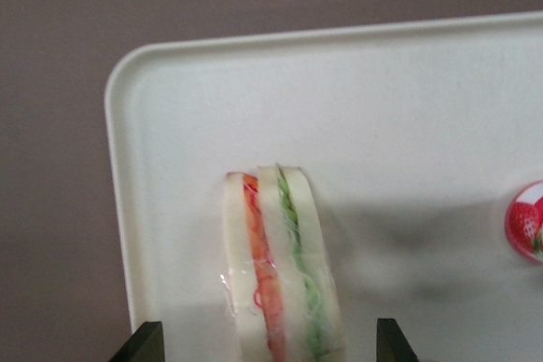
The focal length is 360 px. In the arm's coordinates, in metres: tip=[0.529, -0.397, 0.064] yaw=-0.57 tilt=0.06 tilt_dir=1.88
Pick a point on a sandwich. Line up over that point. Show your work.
Sandwich: at (284, 322)
Spot straight below the gripper: (268, 308)
Gap right in the image ~ 0.008 m
Gap up in the image ~ 0.000 m
Image right, in the arm's axes = (cos(yaw), sin(yaw)) = (cos(-0.57), sin(-0.57)) = (0.842, -0.540)
Image up, in the arm's axes = (-sin(yaw), cos(yaw)) = (0.540, 0.842)
Move = gap right * image right + gap up * image up = 0.008 * (0.842, -0.540) + 0.000 * (0.540, 0.842) = (0.007, -0.004) m
Target = tip + move = (0.529, -0.397) + (0.007, -0.004) = (0.536, -0.401) m
Distance to move = sqrt(0.007**2 + (-0.004)**2) = 0.008 m
Lined up already (within 0.02 m)? 0.008 < 0.02, so yes
